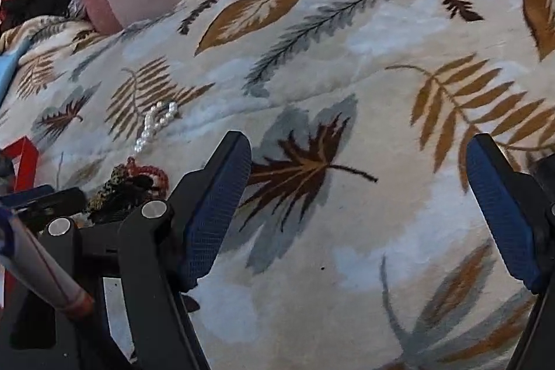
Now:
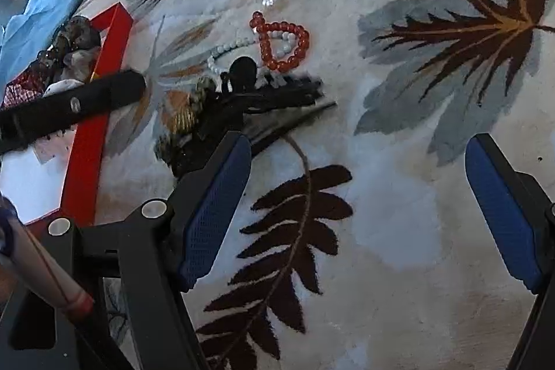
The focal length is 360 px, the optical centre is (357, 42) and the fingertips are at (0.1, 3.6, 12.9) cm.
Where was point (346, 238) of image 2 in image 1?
[198, 324]
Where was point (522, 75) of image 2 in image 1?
[314, 206]
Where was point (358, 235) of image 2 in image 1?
[205, 322]
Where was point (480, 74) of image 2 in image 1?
[284, 207]
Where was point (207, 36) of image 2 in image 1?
[96, 174]
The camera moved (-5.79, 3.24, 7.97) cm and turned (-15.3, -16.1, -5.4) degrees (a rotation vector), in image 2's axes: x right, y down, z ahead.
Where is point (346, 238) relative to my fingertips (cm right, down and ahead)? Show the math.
In image 1: (198, 324)
Lens distortion: too large to triangulate
Depth ≈ 14.8 cm
Right of the camera ≈ -0.5 cm
Down from the camera ≈ 9.1 cm
From the fingertips = (right, down, depth) - fingertips = (-0.5, 9.1, 14.8) - (0.1, 3.6, 12.9) = (-0.6, 5.5, 1.9) cm
Between the fingers? no
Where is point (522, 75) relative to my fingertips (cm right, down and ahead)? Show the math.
In image 1: (314, 206)
Lens distortion: too large to triangulate
Depth ≈ 17.9 cm
Right of the camera ≈ 8.9 cm
Down from the camera ≈ 1.8 cm
From the fingertips = (right, down, depth) - fingertips = (8.9, 1.8, 17.9) - (0.1, 3.6, 12.9) = (8.8, -1.8, 5.0) cm
Between the fingers? no
